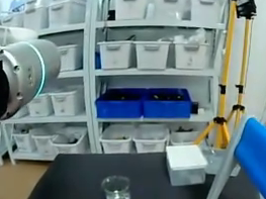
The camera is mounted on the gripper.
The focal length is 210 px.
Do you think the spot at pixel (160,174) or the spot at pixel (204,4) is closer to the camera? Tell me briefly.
The spot at pixel (160,174), by the look of it.

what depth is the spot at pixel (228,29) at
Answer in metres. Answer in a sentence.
It's roughly 1.54m from the lens.

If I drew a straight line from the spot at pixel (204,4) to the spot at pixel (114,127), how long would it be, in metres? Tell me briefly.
Best guess: 1.49m.

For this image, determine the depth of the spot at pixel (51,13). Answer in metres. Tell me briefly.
Maybe 1.85m.

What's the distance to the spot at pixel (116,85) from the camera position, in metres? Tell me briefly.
Roughly 2.45m.

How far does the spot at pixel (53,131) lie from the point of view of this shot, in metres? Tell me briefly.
Somewhere near 2.32m.

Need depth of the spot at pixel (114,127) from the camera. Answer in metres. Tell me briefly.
Roughly 2.27m from the viewpoint.

